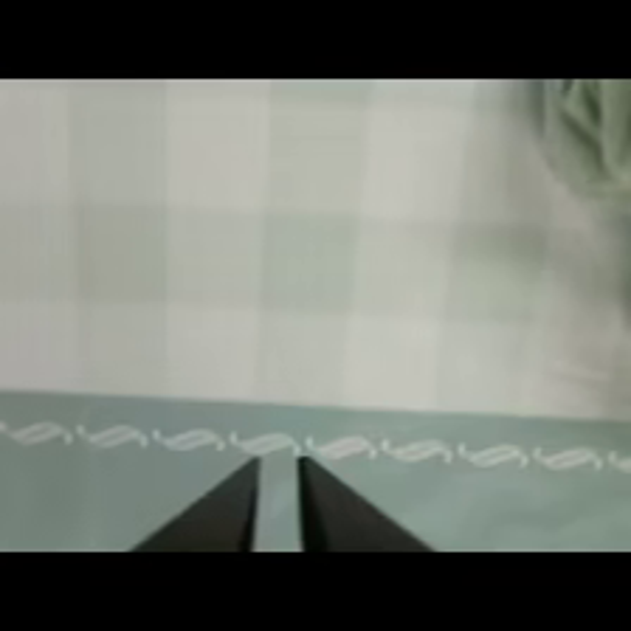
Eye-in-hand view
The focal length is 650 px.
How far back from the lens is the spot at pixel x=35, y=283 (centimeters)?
Roughly 29.0 centimeters.
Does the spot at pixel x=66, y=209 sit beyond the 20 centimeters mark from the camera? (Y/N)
Y.
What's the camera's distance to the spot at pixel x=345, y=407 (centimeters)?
Roughly 31.0 centimeters.
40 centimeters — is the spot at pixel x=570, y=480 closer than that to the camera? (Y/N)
Y.
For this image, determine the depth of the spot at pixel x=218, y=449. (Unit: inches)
Roughly 12.4 inches.
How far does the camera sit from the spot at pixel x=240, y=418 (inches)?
Roughly 12.2 inches.
